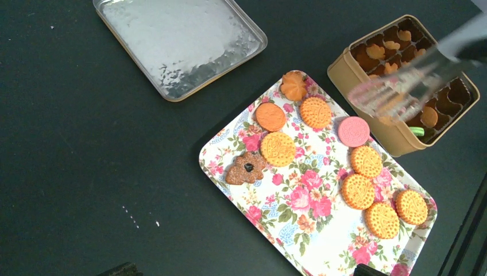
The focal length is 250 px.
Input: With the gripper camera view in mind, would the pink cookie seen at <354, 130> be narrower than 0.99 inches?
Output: No.
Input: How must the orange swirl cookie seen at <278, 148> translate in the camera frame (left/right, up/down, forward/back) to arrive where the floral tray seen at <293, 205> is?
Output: Right 0.7 inches, down 2.8 inches and back 0.5 inches.
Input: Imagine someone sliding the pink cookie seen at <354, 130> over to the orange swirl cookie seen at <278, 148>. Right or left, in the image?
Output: Left.
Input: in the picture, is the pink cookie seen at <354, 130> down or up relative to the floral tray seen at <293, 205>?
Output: Up.
